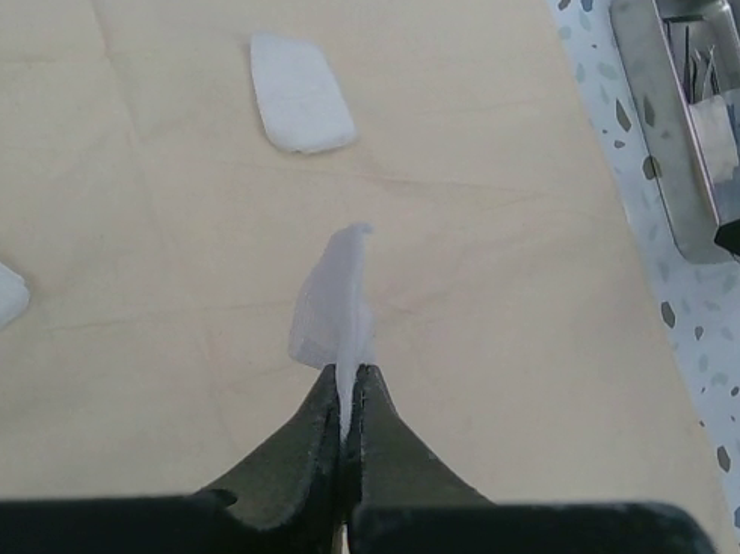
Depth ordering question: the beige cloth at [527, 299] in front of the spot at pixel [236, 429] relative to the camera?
No.
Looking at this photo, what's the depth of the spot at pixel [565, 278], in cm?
39.5 centimeters.
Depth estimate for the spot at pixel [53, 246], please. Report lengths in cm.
28.1 centimeters.
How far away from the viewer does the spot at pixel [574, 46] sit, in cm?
42.8 centimeters.
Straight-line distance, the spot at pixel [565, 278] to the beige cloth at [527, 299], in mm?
36 millimeters.
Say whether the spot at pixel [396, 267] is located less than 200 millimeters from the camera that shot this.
No.
